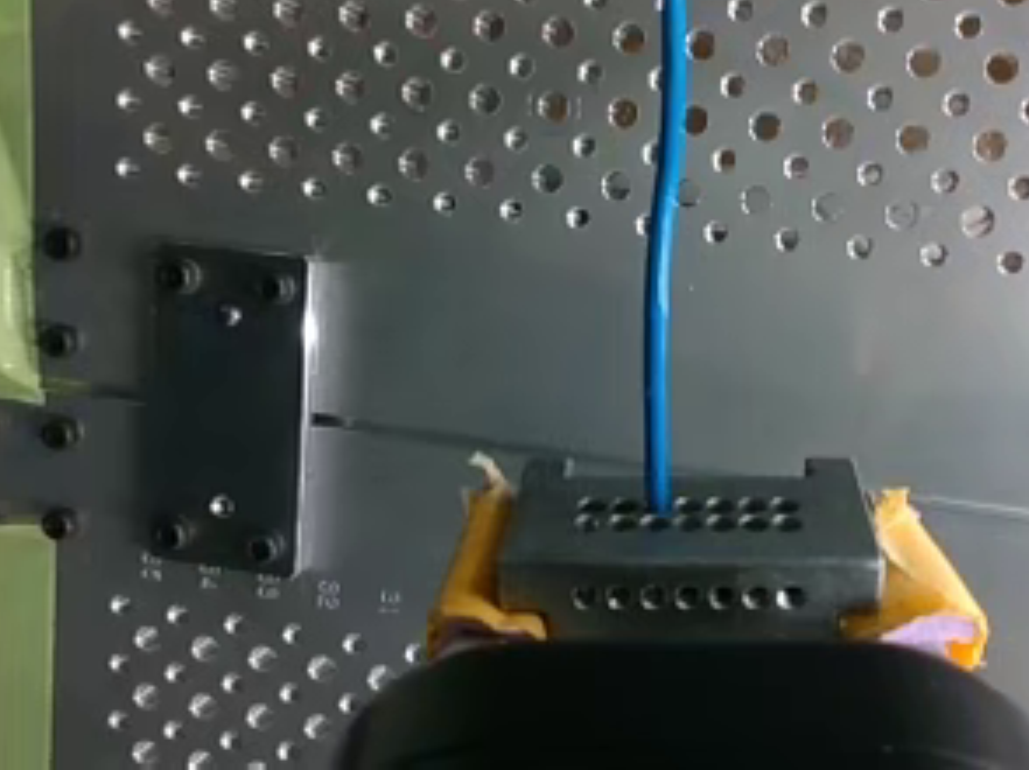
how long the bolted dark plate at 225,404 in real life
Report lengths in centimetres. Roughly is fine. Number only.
10
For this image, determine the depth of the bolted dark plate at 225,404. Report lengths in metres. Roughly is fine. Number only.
0.32
